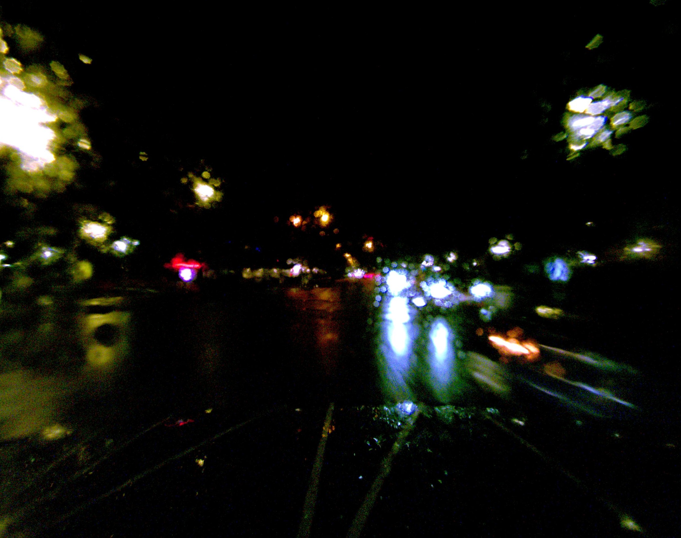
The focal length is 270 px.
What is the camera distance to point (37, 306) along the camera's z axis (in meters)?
13.4

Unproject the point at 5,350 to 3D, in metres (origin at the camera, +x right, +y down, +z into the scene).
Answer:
(-7.75, 1.88, 5.95)

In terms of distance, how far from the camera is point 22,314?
11.1 meters

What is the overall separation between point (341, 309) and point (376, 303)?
2050 millimetres

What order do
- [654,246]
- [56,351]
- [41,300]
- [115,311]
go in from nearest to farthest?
1. [56,351]
2. [115,311]
3. [41,300]
4. [654,246]

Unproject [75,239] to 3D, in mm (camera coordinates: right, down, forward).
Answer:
(-49185, -5515, 48158)

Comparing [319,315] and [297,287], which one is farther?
[297,287]

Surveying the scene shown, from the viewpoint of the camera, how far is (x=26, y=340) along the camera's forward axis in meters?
6.79

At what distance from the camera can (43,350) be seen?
587cm

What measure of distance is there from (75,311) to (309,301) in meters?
10.2

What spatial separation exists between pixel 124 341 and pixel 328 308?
645 cm

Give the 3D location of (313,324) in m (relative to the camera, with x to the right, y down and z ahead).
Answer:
(-0.78, 1.67, 7.96)

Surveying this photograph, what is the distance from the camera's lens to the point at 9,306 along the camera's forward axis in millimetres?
13768

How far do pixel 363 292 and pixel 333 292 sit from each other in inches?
85.8

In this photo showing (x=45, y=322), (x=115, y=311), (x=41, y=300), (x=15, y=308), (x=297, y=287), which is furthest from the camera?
(x=297, y=287)

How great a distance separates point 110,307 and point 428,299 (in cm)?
1349

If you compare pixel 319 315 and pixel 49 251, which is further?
pixel 49 251

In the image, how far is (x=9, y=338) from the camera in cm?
698

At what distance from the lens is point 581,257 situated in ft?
211

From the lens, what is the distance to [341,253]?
223 ft

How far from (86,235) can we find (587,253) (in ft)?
337

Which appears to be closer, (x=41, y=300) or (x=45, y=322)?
(x=45, y=322)

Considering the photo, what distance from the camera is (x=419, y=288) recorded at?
35.1 ft
